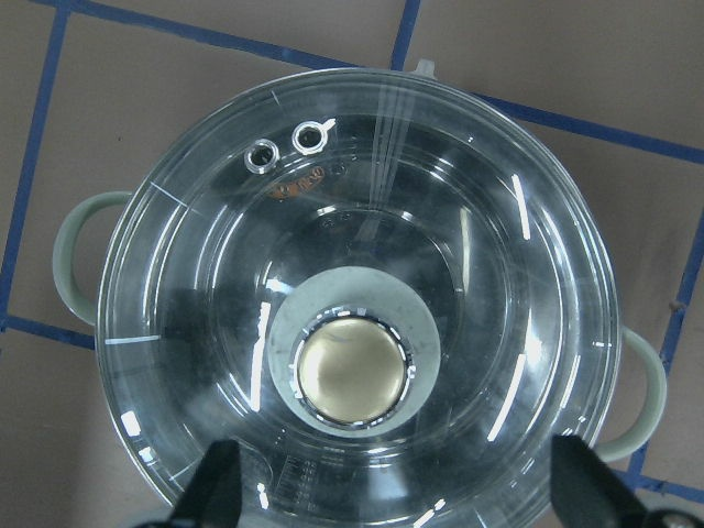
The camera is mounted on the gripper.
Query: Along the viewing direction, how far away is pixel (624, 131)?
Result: 357 millimetres.
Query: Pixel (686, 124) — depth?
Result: 356 millimetres.
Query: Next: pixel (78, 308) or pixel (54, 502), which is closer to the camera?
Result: Pixel (78, 308).
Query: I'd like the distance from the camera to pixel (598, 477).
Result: 118 millimetres.
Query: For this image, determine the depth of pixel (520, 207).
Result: 248 millimetres.
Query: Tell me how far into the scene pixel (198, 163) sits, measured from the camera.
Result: 238 millimetres.
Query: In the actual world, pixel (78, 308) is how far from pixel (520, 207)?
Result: 223 millimetres.
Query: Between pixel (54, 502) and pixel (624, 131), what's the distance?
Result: 502 millimetres.
